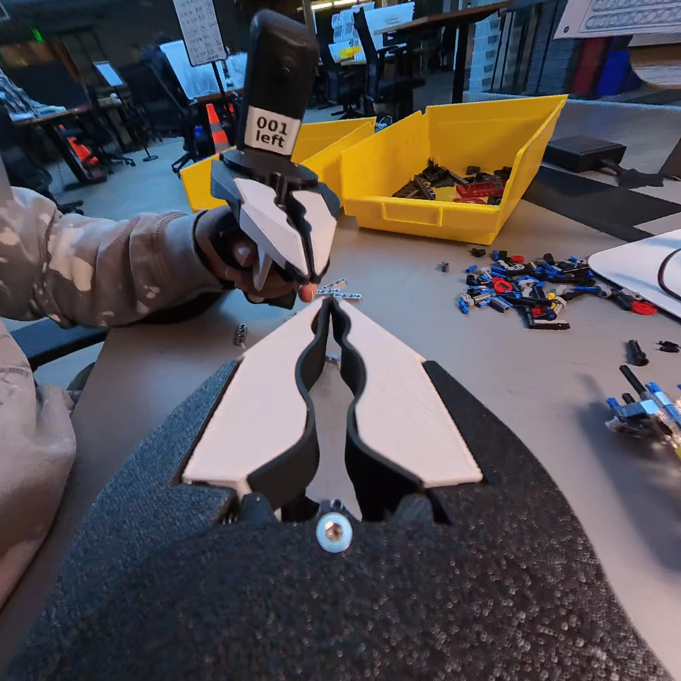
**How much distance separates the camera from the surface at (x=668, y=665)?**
approximately 12.9 centimetres

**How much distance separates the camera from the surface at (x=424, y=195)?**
approximately 49.2 centimetres

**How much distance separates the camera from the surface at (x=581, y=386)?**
approximately 22.4 centimetres

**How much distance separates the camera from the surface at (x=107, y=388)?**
approximately 28.9 centimetres

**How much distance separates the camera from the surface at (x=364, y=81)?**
approximately 382.0 centimetres

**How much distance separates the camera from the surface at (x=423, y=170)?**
approximately 58.2 centimetres

